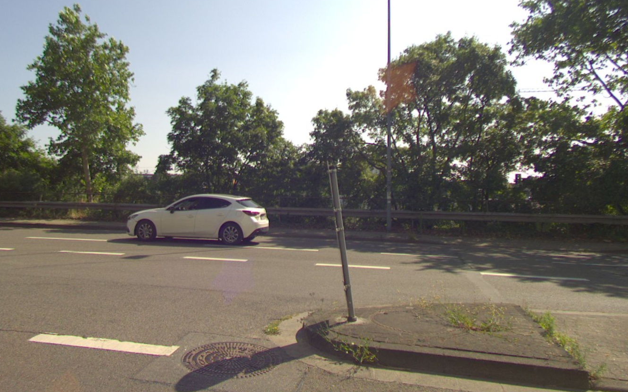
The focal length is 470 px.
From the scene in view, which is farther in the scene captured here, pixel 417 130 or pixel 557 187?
pixel 417 130

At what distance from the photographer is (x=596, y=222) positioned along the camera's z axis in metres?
17.8

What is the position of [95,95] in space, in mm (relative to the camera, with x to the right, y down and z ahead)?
(-10508, -4709, 21385)

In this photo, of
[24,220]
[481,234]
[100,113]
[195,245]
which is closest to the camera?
[195,245]

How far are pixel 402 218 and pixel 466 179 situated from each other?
3.43m

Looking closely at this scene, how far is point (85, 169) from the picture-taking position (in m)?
22.6

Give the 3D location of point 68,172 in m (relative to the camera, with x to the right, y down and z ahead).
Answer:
(-14.53, -1.33, 26.31)

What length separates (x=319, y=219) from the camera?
19522 millimetres

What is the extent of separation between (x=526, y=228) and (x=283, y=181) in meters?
9.18

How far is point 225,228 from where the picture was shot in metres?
13.2

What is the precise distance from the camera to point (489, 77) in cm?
1824

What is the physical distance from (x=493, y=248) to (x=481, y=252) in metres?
1.95

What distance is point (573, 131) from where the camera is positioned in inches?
781

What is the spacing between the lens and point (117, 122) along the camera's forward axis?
20.8 m

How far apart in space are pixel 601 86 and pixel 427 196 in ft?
29.6

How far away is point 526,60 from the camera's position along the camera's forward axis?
21318mm

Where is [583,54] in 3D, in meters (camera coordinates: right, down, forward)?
(11.17, -5.82, 20.84)

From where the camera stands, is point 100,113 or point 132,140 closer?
point 132,140

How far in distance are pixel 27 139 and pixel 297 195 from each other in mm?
16931

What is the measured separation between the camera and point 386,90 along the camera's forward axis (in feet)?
70.5

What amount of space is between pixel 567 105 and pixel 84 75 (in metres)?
22.4

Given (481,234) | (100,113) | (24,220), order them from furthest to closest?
(100,113) > (24,220) > (481,234)
